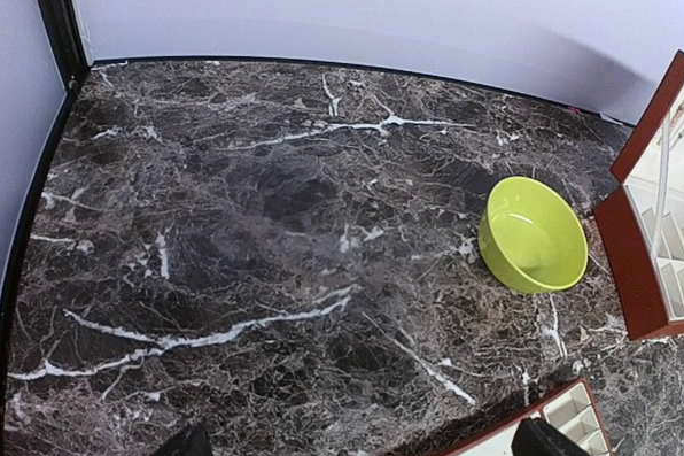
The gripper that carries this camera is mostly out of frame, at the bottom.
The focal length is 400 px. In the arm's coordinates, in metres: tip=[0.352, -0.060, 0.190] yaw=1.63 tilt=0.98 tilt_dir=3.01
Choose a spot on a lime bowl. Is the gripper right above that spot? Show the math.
Lime bowl: at (533, 246)
Going straight down, the gripper lands at: (296, 448)
Offset right in the image: about 0.219 m
Offset up in the image: about 0.175 m
Image right, in the arm's axes = (cos(yaw), sin(yaw)) = (cos(1.63), sin(1.63)) = (-0.059, 0.998)
Image up, in the arm's axes = (-sin(yaw), cos(yaw)) = (-0.998, -0.059)
Move = offset right * image right + offset up * image up = 0.219 * (-0.059, 0.998) + 0.175 * (-0.998, -0.059) = (-0.188, 0.208) m
New position = tip + move = (0.352, -0.060) + (-0.188, 0.208) = (0.164, 0.148) m
Distance to move = sqrt((-0.188)^2 + 0.208^2) = 0.280 m
Lined up (within 0.02 m)? 0.280 >= 0.02, so no
